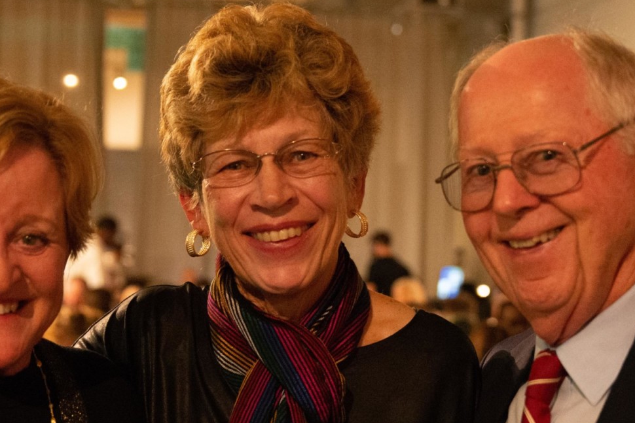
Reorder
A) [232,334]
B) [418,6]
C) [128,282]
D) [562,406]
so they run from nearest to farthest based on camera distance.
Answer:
[562,406] → [232,334] → [128,282] → [418,6]

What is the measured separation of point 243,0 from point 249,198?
13.8 meters

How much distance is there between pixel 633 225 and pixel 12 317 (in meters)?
0.88

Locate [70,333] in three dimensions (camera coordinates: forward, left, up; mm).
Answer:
(4545, 1026, -506)

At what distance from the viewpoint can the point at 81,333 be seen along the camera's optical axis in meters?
4.76

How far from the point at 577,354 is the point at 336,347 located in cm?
47

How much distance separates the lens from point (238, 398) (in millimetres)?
1804

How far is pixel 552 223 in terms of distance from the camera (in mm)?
1550

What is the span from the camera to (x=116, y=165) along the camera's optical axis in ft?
45.9

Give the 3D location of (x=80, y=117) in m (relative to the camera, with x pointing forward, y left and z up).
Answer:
(1.67, 0.36, 0.14)

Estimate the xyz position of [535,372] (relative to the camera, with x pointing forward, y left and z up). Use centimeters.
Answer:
(159, -32, -23)

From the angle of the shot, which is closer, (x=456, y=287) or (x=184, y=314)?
(x=184, y=314)

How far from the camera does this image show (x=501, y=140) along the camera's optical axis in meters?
1.59

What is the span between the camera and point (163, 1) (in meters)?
13.2

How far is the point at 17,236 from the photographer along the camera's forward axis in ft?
5.07

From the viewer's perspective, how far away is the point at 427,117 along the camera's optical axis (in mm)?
13554

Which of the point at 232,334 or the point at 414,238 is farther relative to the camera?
the point at 414,238

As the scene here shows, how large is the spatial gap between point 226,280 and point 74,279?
6.32 meters

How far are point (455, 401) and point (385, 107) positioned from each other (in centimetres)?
1145

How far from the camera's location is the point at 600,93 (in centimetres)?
156

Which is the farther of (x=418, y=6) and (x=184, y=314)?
(x=418, y=6)

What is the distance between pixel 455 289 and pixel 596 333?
9.02m

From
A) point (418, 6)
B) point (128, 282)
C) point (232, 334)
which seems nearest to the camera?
point (232, 334)
